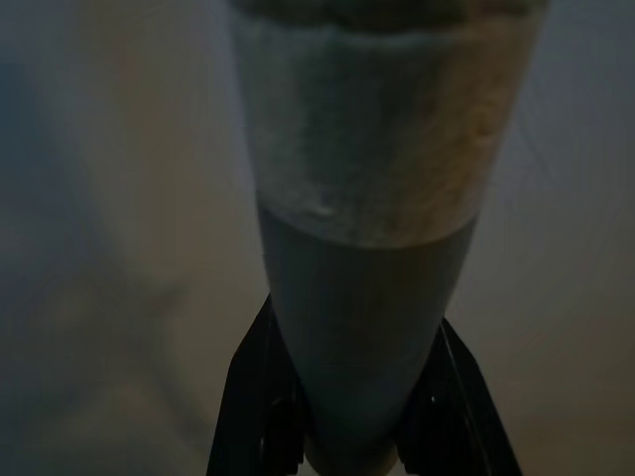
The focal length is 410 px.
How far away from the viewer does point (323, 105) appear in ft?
0.253

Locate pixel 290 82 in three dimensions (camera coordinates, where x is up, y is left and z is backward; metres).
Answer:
(0.032, 0.006, -0.081)

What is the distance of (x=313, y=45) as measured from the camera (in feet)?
0.243

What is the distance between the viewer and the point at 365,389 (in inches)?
2.72

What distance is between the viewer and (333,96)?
76mm

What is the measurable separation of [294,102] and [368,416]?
61 mm

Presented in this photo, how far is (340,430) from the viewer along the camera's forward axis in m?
0.071

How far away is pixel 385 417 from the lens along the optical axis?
0.231ft

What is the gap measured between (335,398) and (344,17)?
67 millimetres

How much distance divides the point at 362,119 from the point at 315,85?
0.036 ft

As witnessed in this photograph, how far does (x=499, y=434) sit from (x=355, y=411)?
0.023m

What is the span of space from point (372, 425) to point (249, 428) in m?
0.022

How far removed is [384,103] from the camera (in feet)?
0.249

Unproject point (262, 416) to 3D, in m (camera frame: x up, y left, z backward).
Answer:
(-0.028, 0.009, -0.062)

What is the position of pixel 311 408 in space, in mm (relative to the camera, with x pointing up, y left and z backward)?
(-29, 2, -70)

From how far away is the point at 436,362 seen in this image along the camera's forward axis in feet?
0.229

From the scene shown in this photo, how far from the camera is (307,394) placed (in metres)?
0.068
